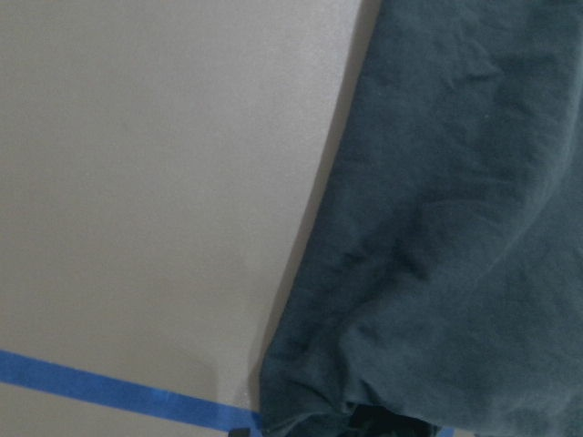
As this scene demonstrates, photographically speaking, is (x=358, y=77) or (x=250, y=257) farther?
(x=358, y=77)

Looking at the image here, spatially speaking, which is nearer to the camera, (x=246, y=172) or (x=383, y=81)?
(x=246, y=172)

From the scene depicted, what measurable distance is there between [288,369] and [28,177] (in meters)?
0.130

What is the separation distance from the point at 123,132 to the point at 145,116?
0.034ft

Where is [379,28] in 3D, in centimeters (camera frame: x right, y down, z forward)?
(4.3, -9.4, 20.8)

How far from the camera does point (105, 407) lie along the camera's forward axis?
0.162 m

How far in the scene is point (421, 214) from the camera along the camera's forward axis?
214 millimetres

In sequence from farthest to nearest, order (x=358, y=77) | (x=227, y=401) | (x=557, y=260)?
(x=557, y=260) > (x=358, y=77) > (x=227, y=401)

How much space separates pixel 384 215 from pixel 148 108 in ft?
0.387

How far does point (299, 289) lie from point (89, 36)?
0.133 m

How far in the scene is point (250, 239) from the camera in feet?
0.588

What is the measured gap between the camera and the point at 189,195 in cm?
17.1

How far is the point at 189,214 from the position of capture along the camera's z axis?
6.73 inches

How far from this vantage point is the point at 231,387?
17.7 centimetres

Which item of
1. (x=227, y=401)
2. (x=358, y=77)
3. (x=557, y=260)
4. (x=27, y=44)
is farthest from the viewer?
(x=557, y=260)

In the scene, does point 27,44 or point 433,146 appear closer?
point 27,44

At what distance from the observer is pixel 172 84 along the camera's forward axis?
169 millimetres

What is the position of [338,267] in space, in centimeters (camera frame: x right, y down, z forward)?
(2.2, 2.2, 20.1)

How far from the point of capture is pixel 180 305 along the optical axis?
169mm

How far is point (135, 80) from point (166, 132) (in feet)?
0.074

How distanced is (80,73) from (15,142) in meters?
0.034

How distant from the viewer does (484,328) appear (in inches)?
9.20

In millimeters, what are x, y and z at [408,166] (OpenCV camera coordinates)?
(59, -28, 215)
